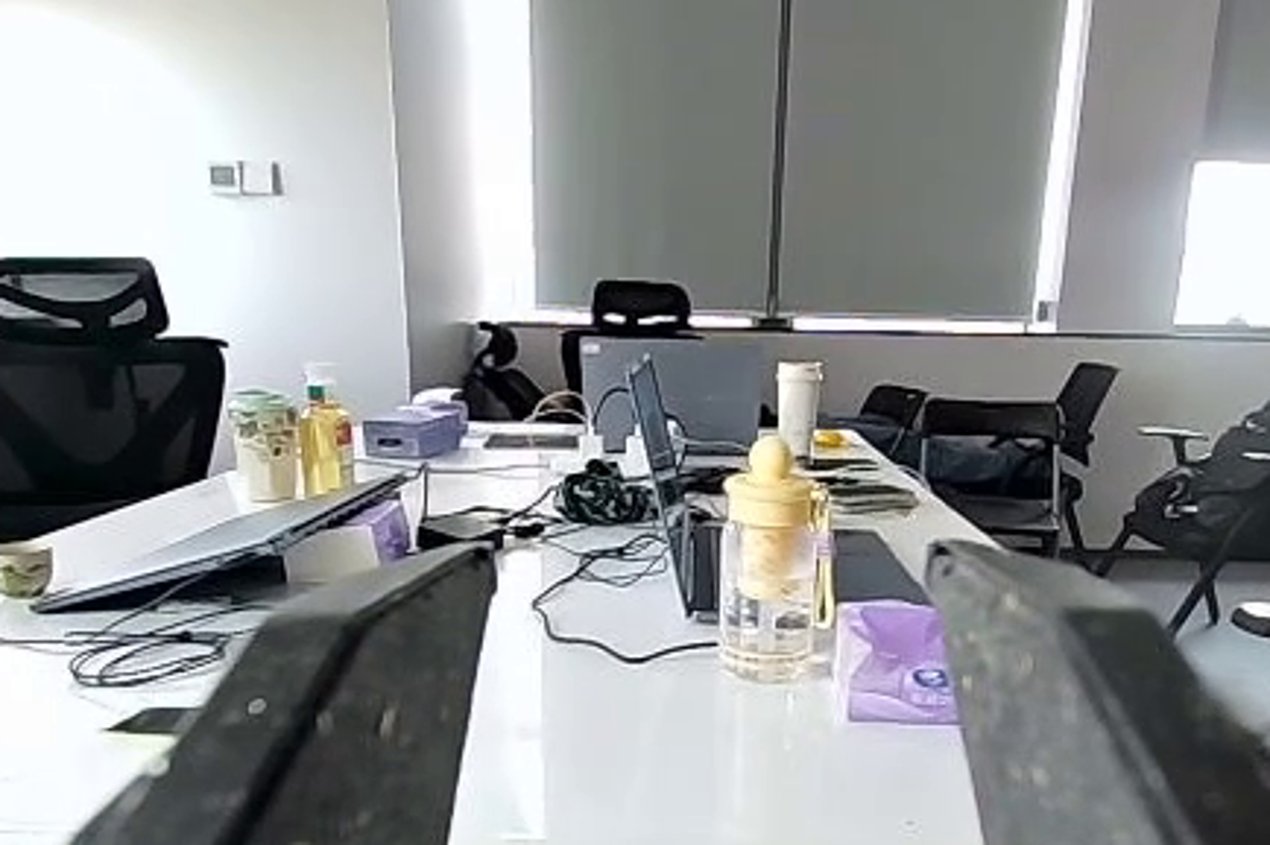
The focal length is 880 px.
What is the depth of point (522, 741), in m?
0.583
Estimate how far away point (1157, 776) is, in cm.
6.0
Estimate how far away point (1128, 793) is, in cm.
6.1
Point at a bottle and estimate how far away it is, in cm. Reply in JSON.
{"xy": [765, 559], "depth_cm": 66.3}
